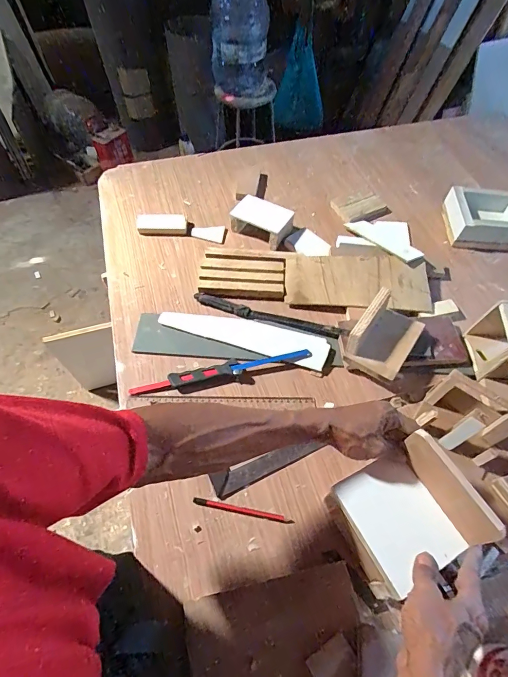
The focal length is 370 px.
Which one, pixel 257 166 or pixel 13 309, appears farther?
pixel 13 309

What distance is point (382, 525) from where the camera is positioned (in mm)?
427

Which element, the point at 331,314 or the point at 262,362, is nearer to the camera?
the point at 262,362

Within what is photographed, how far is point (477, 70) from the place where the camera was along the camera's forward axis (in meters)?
1.716

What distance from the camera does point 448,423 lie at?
574 mm

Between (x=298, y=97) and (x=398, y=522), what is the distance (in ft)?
7.865

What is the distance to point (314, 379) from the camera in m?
0.630

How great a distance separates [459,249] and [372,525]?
650 mm

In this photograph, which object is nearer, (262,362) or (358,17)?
(262,362)

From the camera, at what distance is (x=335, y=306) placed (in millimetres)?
698

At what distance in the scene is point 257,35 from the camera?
5.014ft

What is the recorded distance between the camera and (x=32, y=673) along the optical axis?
0.645ft

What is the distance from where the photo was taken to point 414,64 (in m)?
1.892

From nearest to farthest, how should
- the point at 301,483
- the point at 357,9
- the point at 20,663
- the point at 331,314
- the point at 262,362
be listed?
the point at 20,663 → the point at 301,483 → the point at 262,362 → the point at 331,314 → the point at 357,9

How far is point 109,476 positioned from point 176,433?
7.9 cm

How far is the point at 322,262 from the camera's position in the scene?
723 mm

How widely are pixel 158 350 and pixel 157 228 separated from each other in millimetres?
318

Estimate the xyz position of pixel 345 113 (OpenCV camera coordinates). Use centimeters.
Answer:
(55.5, -136.1, 222.2)

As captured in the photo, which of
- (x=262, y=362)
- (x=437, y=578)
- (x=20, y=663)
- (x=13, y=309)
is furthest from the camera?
(x=13, y=309)

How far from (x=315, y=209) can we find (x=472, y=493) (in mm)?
676

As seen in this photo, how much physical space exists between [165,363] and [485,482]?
53.6cm

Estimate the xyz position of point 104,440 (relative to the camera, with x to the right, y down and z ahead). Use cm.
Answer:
(-11.9, 8.1, 29.3)

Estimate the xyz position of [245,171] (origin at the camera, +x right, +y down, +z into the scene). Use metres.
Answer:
(-0.022, -0.428, 0.945)
